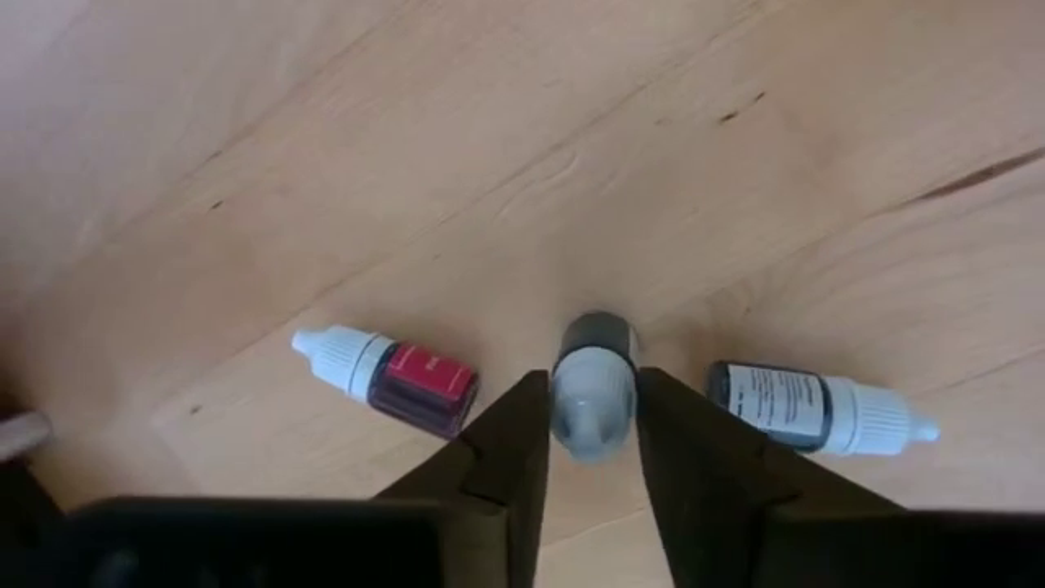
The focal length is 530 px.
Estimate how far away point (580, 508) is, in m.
0.151
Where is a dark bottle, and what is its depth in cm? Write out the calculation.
Location: (412, 383)
Opposite edges: (369, 404), (394, 342)
Size in pixels = sqrt((394 - 369)^2 + (404 - 342)^2) = 67 px
Actual size: about 1.7 cm
Distance from the camera = focal length * actual size / size in pixels = 530 * 1.7 / 67 = 13.4 cm
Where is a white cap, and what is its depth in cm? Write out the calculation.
Location: (343, 350)
Opposite edges: (325, 380), (348, 328)
Size in pixels = sqrt((348 - 325)^2 + (380 - 328)^2) = 57 px
Actual size: about 1.5 cm
Distance from the camera = focal length * actual size / size in pixels = 530 * 1.5 / 57 = 13.9 cm
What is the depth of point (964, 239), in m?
0.116
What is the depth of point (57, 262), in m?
0.165
